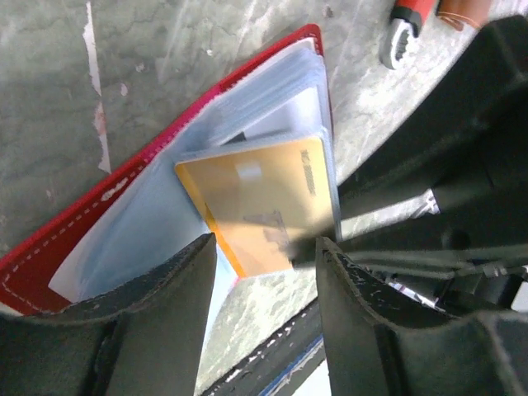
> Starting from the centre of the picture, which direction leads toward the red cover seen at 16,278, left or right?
Left.
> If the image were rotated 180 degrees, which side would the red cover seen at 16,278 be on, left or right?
Right.
